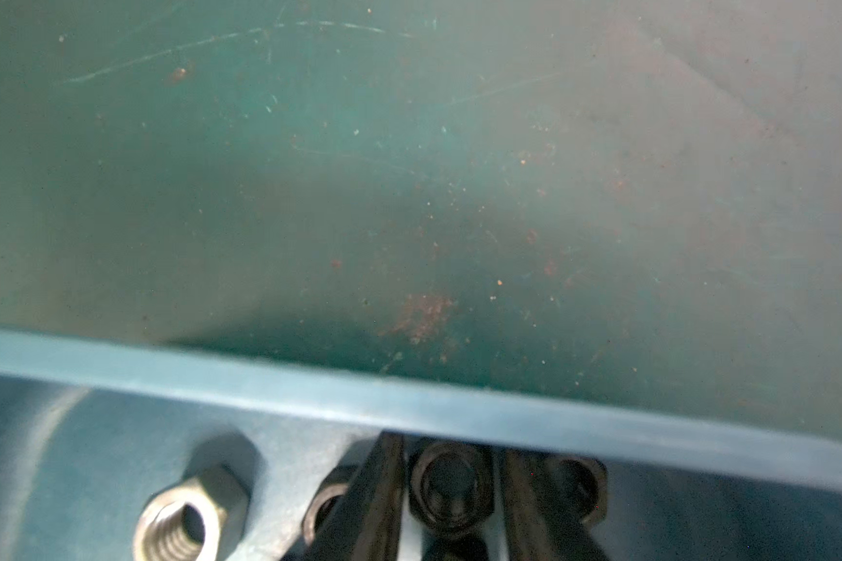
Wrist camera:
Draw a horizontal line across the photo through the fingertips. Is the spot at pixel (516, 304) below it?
no
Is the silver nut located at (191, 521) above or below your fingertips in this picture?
below
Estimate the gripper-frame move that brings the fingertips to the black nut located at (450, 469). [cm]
right: 0.2, down: 0.7 and back: 0.1
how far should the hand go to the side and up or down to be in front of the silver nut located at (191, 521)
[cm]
left: 7.7 and down: 2.1
